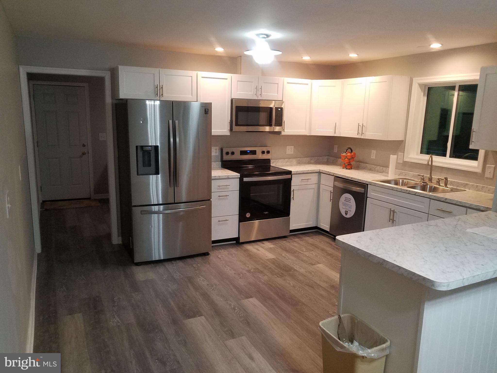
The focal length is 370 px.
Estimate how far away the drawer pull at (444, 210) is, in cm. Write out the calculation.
Endpoints: (436, 208), (452, 212)
Actual size ~ 15.5 cm
Apparent size = sqrt((452 - 436)**2 + (212 - 208)**2) = 16 px
Depth = focal length * actual size / apparent size = 370 * 15.5 / 16 = 358.4 cm
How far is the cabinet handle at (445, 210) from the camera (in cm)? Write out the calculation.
Endpoints: (435, 208), (452, 212)
Actual size ~ 16.0 cm
Apparent size = sqrt((452 - 435)**2 + (212 - 208)**2) = 17 px
Depth = focal length * actual size / apparent size = 370 * 16.0 / 17 = 348.2 cm
